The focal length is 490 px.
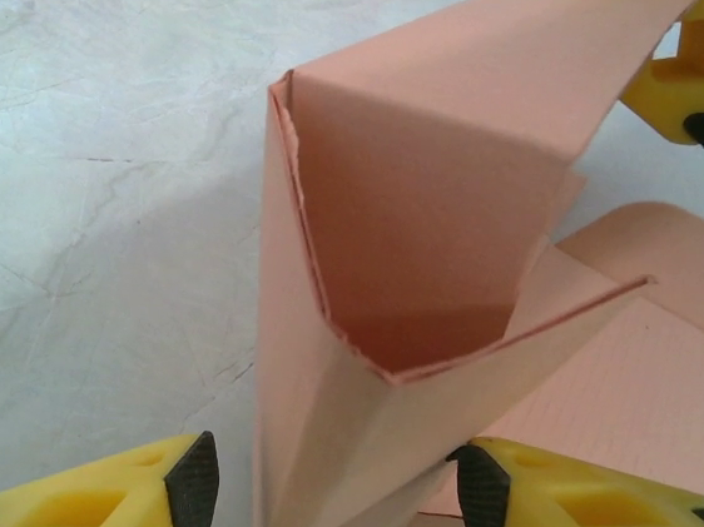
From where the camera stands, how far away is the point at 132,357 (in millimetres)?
152

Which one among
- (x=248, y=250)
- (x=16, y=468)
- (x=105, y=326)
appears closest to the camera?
(x=16, y=468)

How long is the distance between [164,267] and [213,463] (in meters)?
0.099

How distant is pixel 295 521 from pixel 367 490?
1.4 centimetres

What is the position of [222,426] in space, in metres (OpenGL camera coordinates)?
(-0.039, -0.049, -0.144)

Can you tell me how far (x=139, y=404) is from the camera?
14.4cm

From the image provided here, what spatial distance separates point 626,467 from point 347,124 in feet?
0.503

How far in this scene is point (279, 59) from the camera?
27.1 centimetres

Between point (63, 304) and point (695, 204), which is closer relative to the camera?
point (63, 304)

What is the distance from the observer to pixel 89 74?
236mm

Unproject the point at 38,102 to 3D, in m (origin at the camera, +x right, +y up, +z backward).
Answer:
(-0.142, 0.073, -0.218)

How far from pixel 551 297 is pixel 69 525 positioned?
0.179m

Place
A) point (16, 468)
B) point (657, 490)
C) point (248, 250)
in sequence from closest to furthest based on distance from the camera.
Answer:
point (657, 490) → point (16, 468) → point (248, 250)

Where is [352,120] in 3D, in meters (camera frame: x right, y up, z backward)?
(0.000, 0.018, -0.061)

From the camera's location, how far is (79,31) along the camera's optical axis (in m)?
0.256

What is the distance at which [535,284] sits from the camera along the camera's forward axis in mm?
201

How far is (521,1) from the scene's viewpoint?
88 mm

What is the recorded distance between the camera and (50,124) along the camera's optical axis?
0.210m

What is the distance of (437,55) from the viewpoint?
0.224 feet

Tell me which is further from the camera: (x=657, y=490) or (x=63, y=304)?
(x=63, y=304)

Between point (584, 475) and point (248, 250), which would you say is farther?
point (248, 250)

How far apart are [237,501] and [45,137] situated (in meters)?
0.172

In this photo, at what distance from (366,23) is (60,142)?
0.199m
